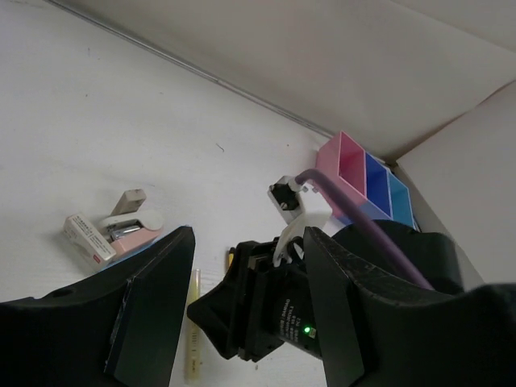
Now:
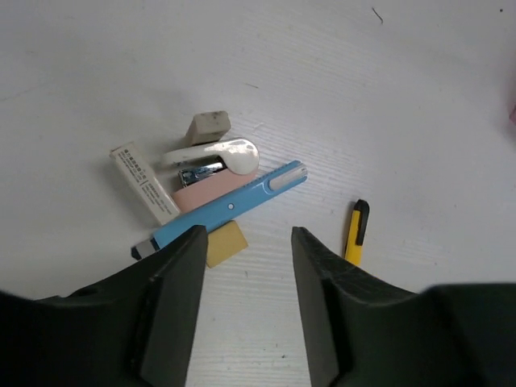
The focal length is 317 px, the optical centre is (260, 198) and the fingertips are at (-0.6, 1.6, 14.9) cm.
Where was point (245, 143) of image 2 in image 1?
[154, 211]
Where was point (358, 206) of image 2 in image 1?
[232, 251]
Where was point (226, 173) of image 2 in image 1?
[143, 230]
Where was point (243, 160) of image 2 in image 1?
[154, 221]
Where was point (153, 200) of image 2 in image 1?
[98, 245]
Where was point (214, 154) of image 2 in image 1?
[134, 218]
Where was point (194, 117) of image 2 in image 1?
[124, 193]
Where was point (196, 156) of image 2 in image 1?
[123, 220]
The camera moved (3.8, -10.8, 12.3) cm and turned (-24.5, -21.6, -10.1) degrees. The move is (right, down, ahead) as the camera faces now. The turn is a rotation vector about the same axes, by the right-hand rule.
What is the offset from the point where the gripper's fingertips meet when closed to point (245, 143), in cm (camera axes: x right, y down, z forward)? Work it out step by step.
Match in image 1: (154, 211)
Lens distortion: small
Corrected for the turn = (154, 211) rotated by (24.5, 21.6, 10.1) degrees = (287, 62)
Shift in y = 62 - 143 = -81 px
Pixels from centre = 62 - 198 = -136 px
Depth = (focal length * move down - pixels from centre * move ahead) / shift = (317 * (-10.8) - (-136) * 12.3) / (-81) = (-3423.6 - (-1672.8)) / (-81) = -1750.8 / (-81) = 21.6 cm
Right of the camera = (x - centre x) * depth / focal length = (245 - 260) * 21.6 / 317 = -1.0 cm
Down from the camera = (y - centre y) * depth / focal length = (143 - 198) * 21.6 / 317 = -3.7 cm
Offset = (right, down, depth) - fingertips = (-1.0, -3.7, 21.6) - (-0.6, 1.6, 14.9) = (-0.4, -5.3, 6.7) cm
Would closing now pinch that exact spot? no
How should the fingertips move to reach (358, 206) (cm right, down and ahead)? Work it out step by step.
Match in image 1: (232, 251)
Lens distortion: small
Corrected for the turn = (232, 251) rotated by (24.5, 21.6, 10.1) degrees = (359, 117)
Shift in y = 117 - 206 = -89 px
Pixels from centre = 117 - 198 = -81 px
Depth = (focal length * move down - pixels from centre * move ahead) / shift = (317 * (-10.8) - (-81) * 12.3) / (-89) = (-3423.6 - (-996.3)) / (-89) = -2427.3 / (-89) = 27.3 cm
Right of the camera = (x - centre x) * depth / focal length = (358 - 260) * 27.3 / 317 = 8.4 cm
Down from the camera = (y - centre y) * depth / focal length = (206 - 198) * 27.3 / 317 = 0.7 cm
Offset = (right, down, depth) - fingertips = (8.4, 0.7, 27.3) - (-0.6, 1.6, 14.9) = (9.0, -0.9, 12.4) cm
Would closing now pinch that exact spot? no
